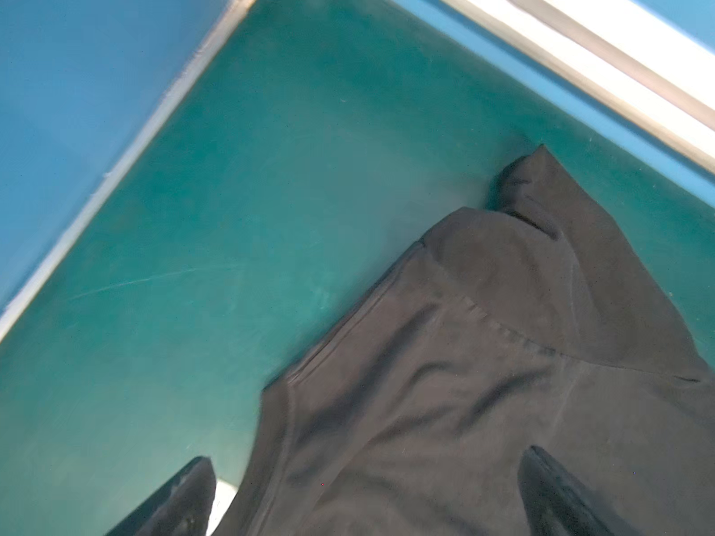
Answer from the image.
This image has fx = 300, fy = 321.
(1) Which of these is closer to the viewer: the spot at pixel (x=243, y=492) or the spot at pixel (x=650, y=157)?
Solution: the spot at pixel (x=243, y=492)
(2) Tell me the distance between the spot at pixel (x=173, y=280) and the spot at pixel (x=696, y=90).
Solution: 35.6cm
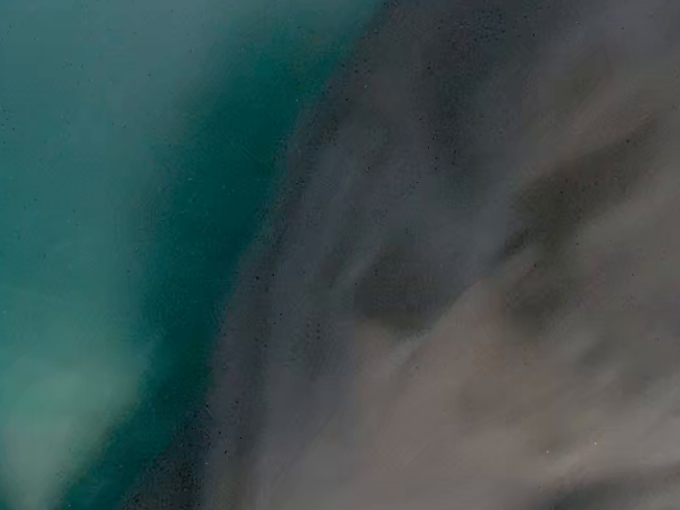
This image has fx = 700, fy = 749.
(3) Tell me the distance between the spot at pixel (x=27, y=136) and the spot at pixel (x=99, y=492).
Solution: 5.5cm
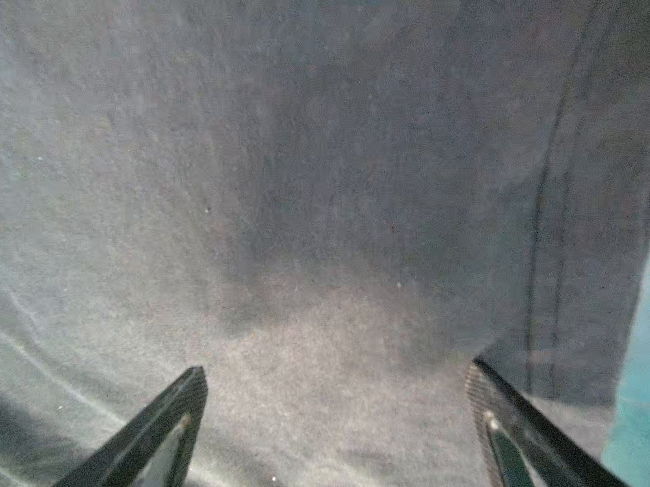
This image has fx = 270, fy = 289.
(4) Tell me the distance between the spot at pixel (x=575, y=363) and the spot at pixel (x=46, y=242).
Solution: 19.0cm
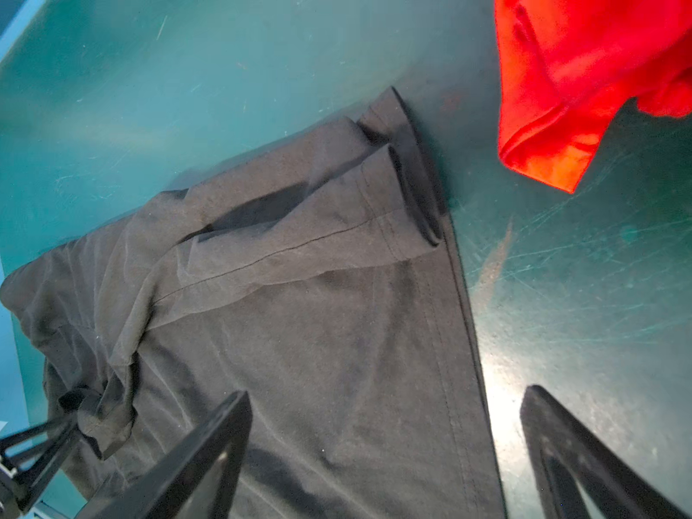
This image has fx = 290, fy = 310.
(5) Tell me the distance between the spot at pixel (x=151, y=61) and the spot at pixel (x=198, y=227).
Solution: 17.8cm
